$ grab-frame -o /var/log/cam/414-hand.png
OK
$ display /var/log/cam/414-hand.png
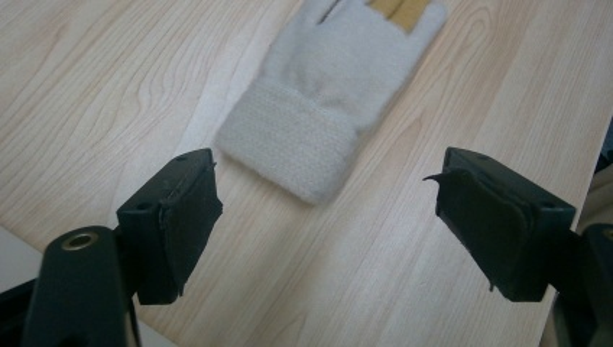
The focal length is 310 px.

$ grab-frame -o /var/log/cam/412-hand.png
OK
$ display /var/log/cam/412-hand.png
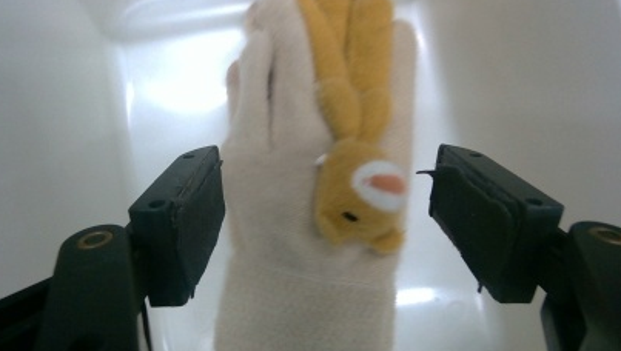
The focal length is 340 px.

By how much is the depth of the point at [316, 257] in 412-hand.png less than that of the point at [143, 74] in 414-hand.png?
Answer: 9.0 centimeters
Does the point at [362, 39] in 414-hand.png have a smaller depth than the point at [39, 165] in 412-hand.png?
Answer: no
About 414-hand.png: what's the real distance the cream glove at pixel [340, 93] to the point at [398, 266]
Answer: roughly 10.9 centimeters
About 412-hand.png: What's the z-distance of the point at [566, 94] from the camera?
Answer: roughly 20.5 centimeters
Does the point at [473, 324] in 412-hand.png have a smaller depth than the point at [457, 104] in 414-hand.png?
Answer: yes
